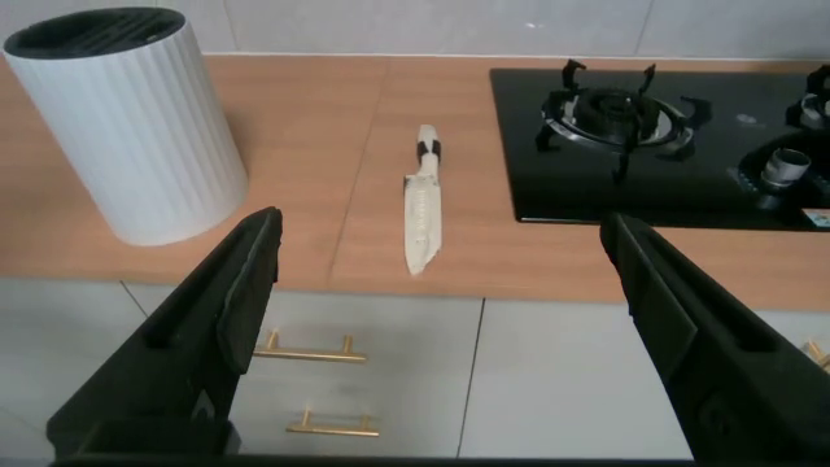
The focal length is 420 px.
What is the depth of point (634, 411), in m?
0.63
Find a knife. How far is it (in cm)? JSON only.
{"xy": [422, 188], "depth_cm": 48.7}
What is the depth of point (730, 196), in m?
0.50
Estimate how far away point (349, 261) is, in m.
0.42
